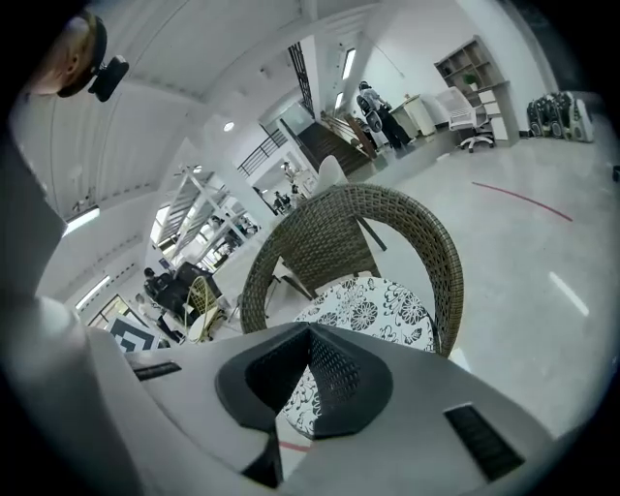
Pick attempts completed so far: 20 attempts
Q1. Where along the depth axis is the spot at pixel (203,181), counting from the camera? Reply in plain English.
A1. Maybe 6.1 feet.

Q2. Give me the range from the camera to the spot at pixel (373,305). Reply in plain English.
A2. Approximately 1.1 feet.

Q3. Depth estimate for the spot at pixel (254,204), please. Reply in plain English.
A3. Its depth is about 6.8 feet.

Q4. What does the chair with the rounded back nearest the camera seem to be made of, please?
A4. Woven wicker or rattan-like material

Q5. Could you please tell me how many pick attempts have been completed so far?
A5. So far, 20 pick attempts have been completed.

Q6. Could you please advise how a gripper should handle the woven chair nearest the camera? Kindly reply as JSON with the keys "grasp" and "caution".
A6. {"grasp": "Hold the curved rim firmly but gently", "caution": "Avoid snagging or crushing the woven strands"}

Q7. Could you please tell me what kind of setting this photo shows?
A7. A large, bright indoor showroom or office space

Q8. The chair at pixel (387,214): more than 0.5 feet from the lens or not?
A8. yep

